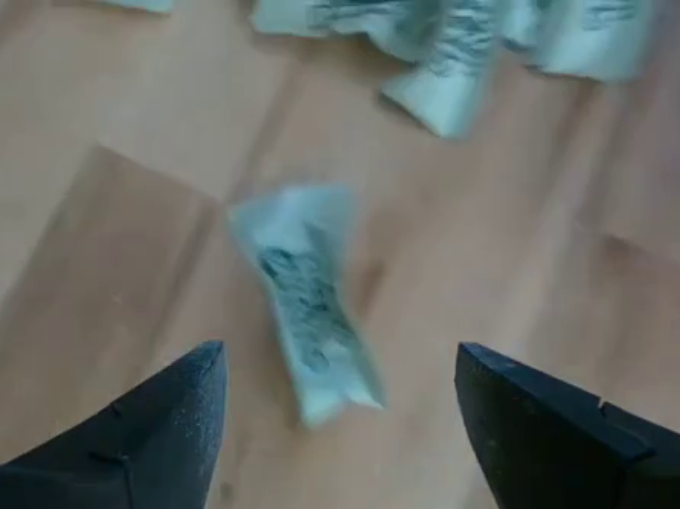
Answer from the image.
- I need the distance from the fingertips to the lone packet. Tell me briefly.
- Something like 2.6cm.
